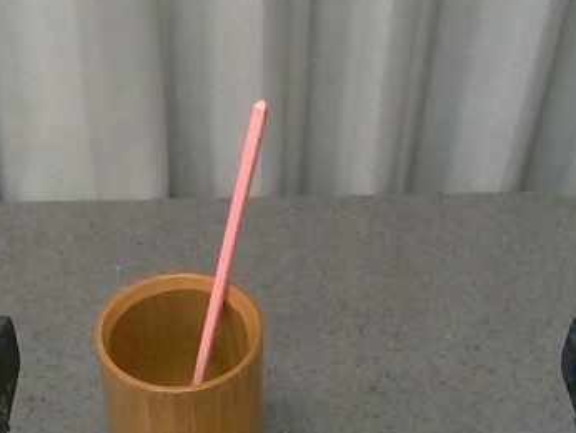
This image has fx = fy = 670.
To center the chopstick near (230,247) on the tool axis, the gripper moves 5mm left and 124mm down.
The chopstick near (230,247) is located 234mm from the end effector's fingertips.
